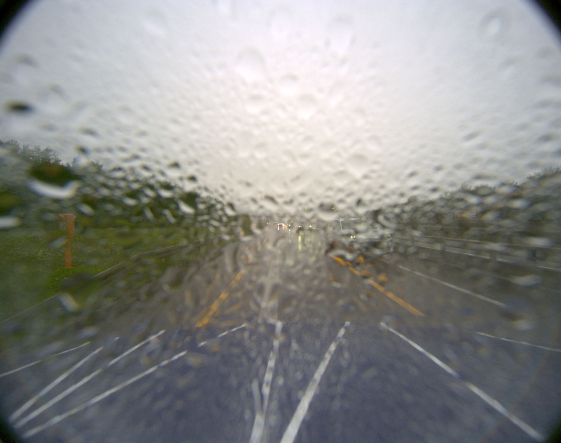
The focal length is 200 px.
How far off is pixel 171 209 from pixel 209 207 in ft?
56.7

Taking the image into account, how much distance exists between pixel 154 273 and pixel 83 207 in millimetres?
36831

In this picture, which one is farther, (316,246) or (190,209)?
(190,209)

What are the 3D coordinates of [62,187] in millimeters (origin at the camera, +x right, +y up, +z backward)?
(-34583, 5717, -31101)

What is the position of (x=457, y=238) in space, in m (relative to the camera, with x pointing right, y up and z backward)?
(12.58, -1.08, -14.11)

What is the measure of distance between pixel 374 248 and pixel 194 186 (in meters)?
59.8

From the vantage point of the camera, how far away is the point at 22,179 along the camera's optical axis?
2463 cm

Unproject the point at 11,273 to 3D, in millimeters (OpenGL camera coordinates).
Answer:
(-8297, -1540, -6055)

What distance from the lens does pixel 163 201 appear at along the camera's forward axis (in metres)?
47.9

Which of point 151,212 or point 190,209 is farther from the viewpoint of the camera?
point 190,209

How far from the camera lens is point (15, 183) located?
78.9ft

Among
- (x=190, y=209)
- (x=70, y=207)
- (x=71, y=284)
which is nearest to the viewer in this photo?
(x=71, y=284)

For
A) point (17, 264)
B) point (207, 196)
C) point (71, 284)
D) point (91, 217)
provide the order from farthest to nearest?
point (207, 196), point (91, 217), point (17, 264), point (71, 284)

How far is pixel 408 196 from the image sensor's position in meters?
59.7

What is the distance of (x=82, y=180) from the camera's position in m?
33.1

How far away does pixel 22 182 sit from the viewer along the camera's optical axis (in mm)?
25042

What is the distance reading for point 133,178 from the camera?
47.5m

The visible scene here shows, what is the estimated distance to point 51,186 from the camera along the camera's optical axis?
2913 centimetres

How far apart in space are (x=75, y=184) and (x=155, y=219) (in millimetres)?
12947

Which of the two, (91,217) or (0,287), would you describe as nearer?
(0,287)

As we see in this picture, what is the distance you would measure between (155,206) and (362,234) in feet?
154

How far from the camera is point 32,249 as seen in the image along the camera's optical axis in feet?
25.9

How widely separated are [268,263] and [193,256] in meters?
3.77
